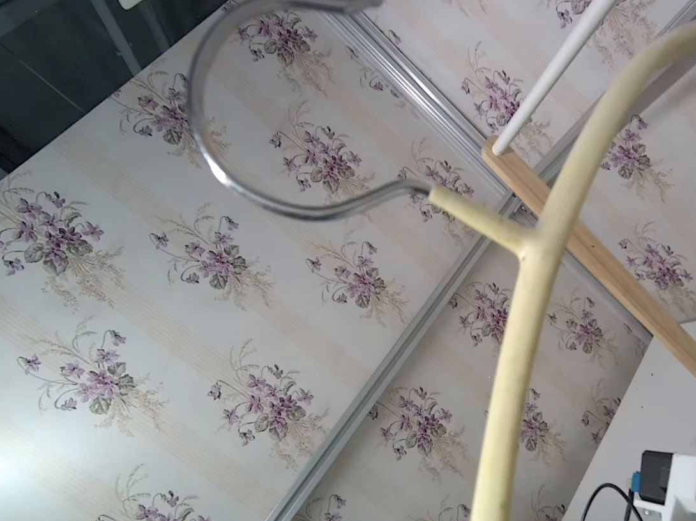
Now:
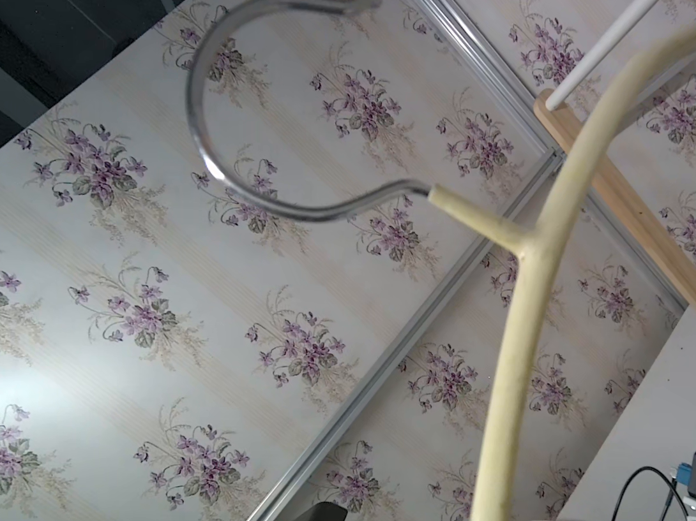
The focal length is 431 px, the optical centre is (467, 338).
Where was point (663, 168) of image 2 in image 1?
[617, 202]
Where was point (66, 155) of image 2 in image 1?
[17, 224]
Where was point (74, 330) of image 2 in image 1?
[23, 401]
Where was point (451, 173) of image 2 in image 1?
[413, 218]
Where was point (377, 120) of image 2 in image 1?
[338, 172]
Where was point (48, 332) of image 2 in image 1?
out of view
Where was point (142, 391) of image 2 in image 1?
[97, 460]
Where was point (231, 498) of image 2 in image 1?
out of view
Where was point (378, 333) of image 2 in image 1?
[348, 381]
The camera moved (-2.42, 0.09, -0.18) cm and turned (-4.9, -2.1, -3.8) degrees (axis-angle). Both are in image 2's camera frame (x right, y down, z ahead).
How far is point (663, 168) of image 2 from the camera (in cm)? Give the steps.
In image 1: (617, 202)
Lens distortion: small, but non-square pixels can throw off triangulation
Estimated depth ~ 72.1 cm
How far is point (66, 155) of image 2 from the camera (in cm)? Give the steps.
In image 1: (17, 224)
Lens distortion: small, but non-square pixels can throw off triangulation
Estimated depth ~ 57.8 cm
